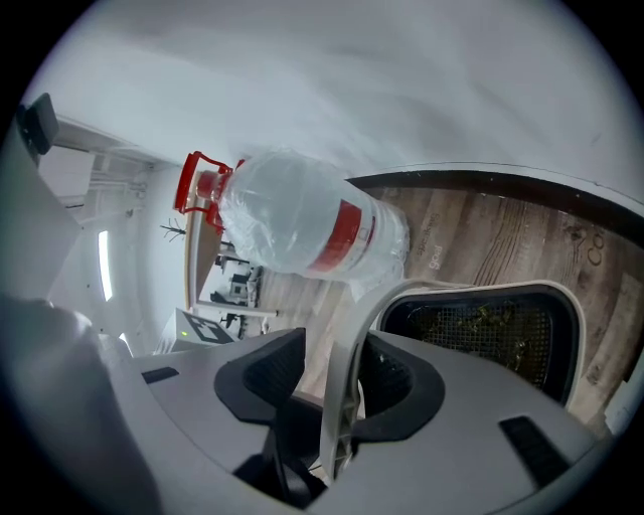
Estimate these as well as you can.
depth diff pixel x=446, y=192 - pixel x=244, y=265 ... -264.7 centimetres
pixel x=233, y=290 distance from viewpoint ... 276.2 centimetres
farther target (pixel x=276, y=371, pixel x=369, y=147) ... pixel x=369, y=147
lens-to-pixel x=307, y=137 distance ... 37.6 centimetres
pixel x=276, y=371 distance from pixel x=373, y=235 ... 30.0 centimetres
